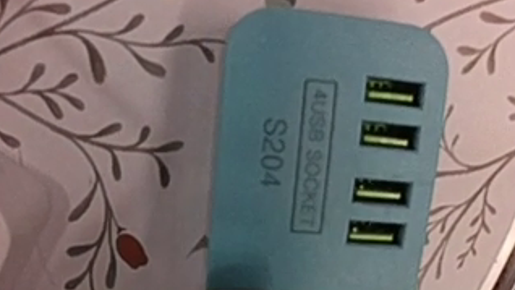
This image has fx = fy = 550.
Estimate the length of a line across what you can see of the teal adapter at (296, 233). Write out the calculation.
Real size ~ 4.8 cm
Endpoints: (211, 222), (421, 251)
Size in pixels = sqrt((421 - 211)**2 + (251 - 222)**2) = 212 px
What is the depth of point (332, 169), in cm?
11.5
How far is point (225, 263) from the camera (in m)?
0.119
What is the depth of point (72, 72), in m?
0.139
